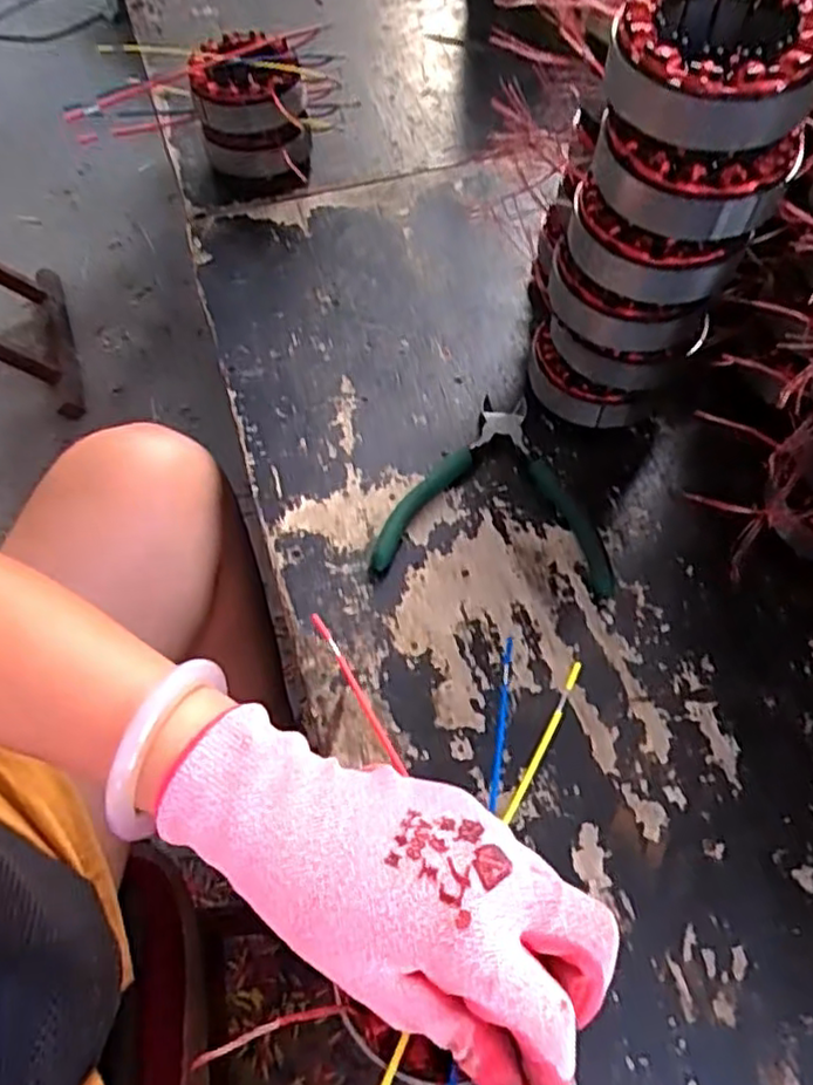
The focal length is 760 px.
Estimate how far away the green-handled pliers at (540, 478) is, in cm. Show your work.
Edges: (369, 561), (610, 561)
Physical size across the line of sight ~ 14.6 cm
Apparent size = 610 - 369 = 241 px
Depth = focal length * physical size / apparent size = 760 * 14.6 / 241 = 46.0 cm
